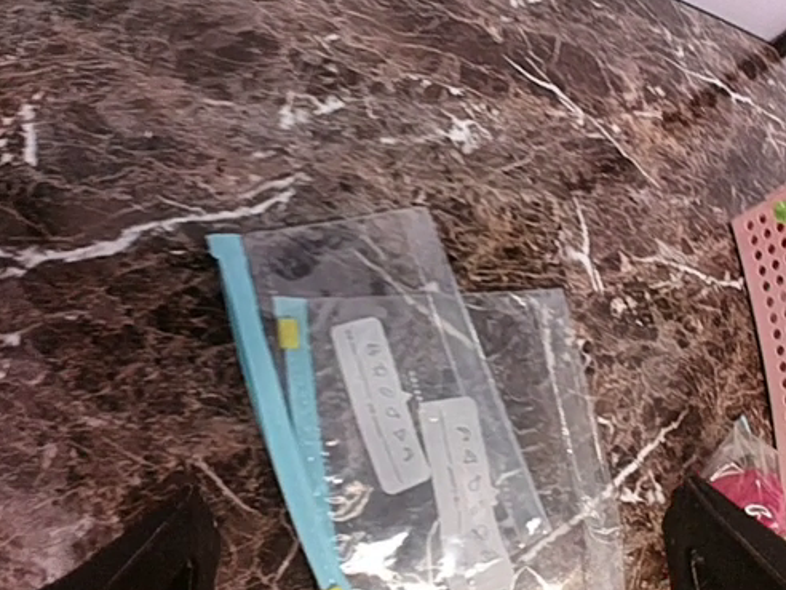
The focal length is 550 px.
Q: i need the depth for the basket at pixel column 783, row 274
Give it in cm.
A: Maybe 40.9 centimetres.
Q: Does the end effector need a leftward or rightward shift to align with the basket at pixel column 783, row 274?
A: Right.
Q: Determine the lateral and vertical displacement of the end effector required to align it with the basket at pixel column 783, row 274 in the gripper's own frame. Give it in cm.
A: The gripper should go 30.3 centimetres to the right and 11.5 centimetres down.
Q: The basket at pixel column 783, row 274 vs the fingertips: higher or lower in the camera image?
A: In the camera image, the basket at pixel column 783, row 274 appears higher than the fingertips.
